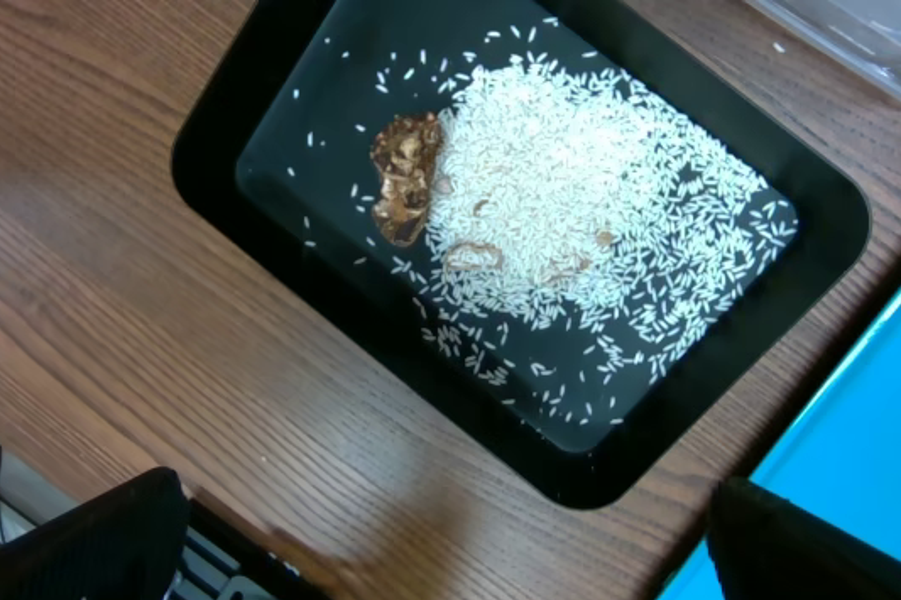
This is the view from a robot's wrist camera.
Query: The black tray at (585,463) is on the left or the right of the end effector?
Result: right
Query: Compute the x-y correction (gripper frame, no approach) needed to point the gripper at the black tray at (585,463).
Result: right 71 millimeters; down 128 millimeters
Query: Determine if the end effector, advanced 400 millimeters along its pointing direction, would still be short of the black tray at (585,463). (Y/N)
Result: N
